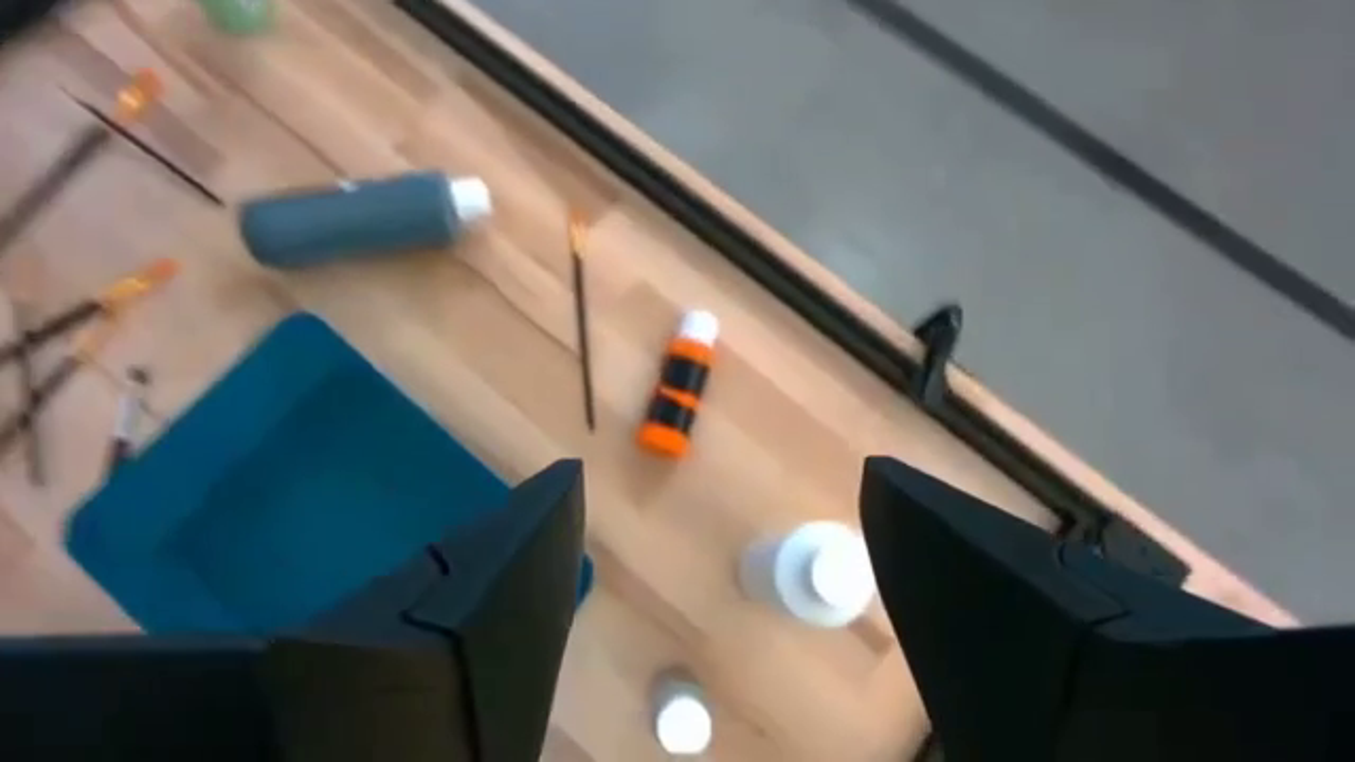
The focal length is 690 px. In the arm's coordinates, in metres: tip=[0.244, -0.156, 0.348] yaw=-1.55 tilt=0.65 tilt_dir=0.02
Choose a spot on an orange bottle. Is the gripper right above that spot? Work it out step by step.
Orange bottle: at (670, 415)
Where the gripper would land: (689, 561)
Gap right in the image ≈ -0.014 m
Gap up in the image ≈ 0.090 m
Image right, in the arm's axes = (cos(yaw), sin(yaw)) = (cos(-1.55), sin(-1.55)) = (0.021, -1.000)
Image up, in the arm's axes = (-sin(yaw), cos(yaw)) = (1.000, 0.021)
Move = gap right × image right + gap up × image up = -0.014 × (0.021, -1.000) + 0.090 × (1.000, 0.021) = (0.090, 0.016) m
New position = tip + move = (0.244, -0.156) + (0.090, 0.016) = (0.334, -0.140) m
Distance to move = √(0.090² + 0.016²) = 0.091 m
Lined up (within 0.02 m)? 0.091 ≥ 0.02, so no
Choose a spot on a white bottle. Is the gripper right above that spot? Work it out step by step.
White bottle: at (807, 572)
Where the gripper would land: (689, 561)
Gap right in the image ≈ 0.049 m
Gap up in the image ≈ -0.009 m
Image right, in the arm's axes = (cos(yaw), sin(yaw)) = (cos(-1.55), sin(-1.55)) = (0.021, -1.000)
Image up, in the arm's axes = (-sin(yaw), cos(yaw)) = (1.000, 0.021)
Move = gap right × image right + gap up × image up = 0.049 × (0.021, -1.000) + (-0.009) × (1.000, 0.021) = (-0.008, -0.049) m
New position = tip + move = (0.244, -0.156) + (-0.008, -0.049) = (0.236, -0.205) m
Distance to move = √((-0.008)² + (-0.049)²) = 0.050 m
Lined up (within 0.02 m)? 0.050 ≥ 0.02, so no
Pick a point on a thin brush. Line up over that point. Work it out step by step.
Thin brush: at (576, 221)
Where the gripper would land: (689, 561)
Gap right in the image ≈ -0.086 m
Gap up in the image ≈ 0.248 m
Image right, in the arm's axes = (cos(yaw), sin(yaw)) = (cos(-1.55), sin(-1.55)) = (0.021, -1.000)
Image up, in the arm's axes = (-sin(yaw), cos(yaw)) = (1.000, 0.021)
Move = gap right × image right + gap up × image up = -0.086 × (0.021, -1.000) + 0.248 × (1.000, 0.021) = (0.246, 0.091) m
New position = tip + move = (0.244, -0.156) + (0.246, 0.091) = (0.490, -0.065) m
Distance to move = √(0.246² + 0.091²) = 0.262 m
Lined up already (within 0.02 m)? 0.262 ≥ 0.02, so no
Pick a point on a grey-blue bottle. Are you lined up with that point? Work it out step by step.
Grey-blue bottle: at (369, 219)
Where the gripper would land: (689, 561)
Gap right in the image ≈ -0.221 m
Gap up in the image ≈ 0.224 m
Image right, in the arm's axes = (cos(yaw), sin(yaw)) = (cos(-1.55), sin(-1.55)) = (0.021, -1.000)
Image up, in the arm's axes = (-sin(yaw), cos(yaw)) = (1.000, 0.021)
Move = gap right × image right + gap up × image up = -0.221 × (0.021, -1.000) + 0.224 × (1.000, 0.021) = (0.219, 0.226) m
New position = tip + move = (0.244, -0.156) + (0.219, 0.226) = (0.463, 0.070) m
Distance to move = √(0.219² + 0.226²) = 0.315 m
Lined up (within 0.02 m)? 0.315 ≥ 0.02, so no
